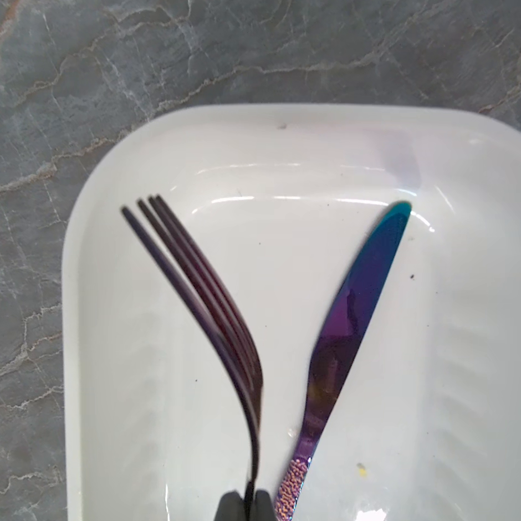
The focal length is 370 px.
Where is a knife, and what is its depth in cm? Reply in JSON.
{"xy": [351, 313], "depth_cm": 17.8}
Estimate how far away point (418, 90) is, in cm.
16.7
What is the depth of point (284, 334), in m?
0.181
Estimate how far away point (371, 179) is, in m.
0.168
